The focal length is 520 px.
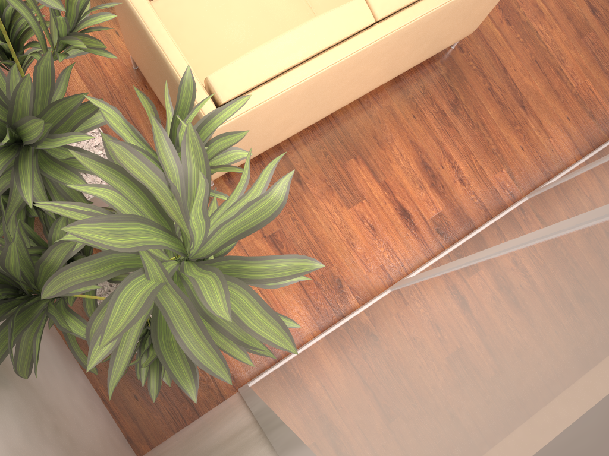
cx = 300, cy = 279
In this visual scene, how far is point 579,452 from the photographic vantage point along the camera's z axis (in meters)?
0.45

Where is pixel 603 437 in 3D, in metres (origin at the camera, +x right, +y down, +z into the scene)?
(0.26, 0.14, 0.45)

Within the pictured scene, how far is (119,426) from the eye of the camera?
8.75 ft

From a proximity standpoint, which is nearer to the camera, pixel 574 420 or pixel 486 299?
pixel 574 420

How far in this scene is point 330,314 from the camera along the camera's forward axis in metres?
2.92

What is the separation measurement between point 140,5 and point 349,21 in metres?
0.88

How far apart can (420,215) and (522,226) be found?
1.06 meters

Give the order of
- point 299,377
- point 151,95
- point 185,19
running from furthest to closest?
point 151,95 → point 185,19 → point 299,377

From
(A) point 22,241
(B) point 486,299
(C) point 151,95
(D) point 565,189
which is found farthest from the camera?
(C) point 151,95

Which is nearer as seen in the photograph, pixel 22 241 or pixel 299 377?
pixel 22 241

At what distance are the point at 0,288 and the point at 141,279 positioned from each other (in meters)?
0.67

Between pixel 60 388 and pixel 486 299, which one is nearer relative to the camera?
pixel 486 299

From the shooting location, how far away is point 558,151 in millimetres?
3298

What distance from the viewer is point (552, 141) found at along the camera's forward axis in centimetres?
330

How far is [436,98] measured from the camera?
3.21 metres

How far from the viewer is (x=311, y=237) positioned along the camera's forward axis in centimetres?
296

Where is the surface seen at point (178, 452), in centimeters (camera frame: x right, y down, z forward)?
(-47, 67, 202)

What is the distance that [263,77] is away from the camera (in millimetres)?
2172

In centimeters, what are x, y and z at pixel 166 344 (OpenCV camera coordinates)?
(-28, 13, 108)

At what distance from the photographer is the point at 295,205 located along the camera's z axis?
9.75 feet

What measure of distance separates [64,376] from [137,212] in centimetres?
140

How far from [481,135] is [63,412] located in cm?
274

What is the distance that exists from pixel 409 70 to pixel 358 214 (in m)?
0.98
